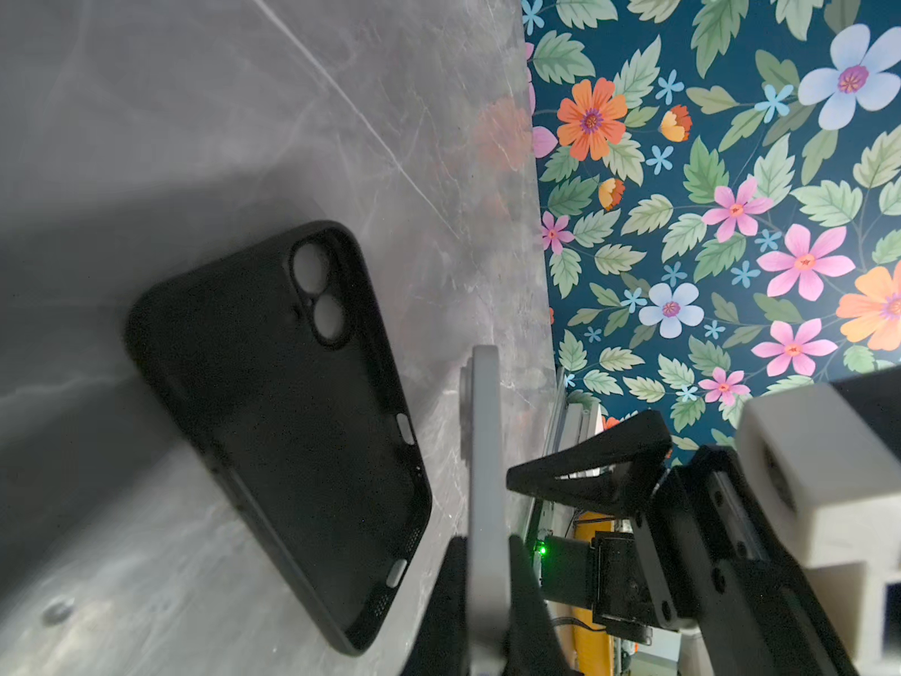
### How much is the width of the black phone case?
(a) 4 cm
(b) 35 cm
(c) 8 cm
(d) 16 cm
c

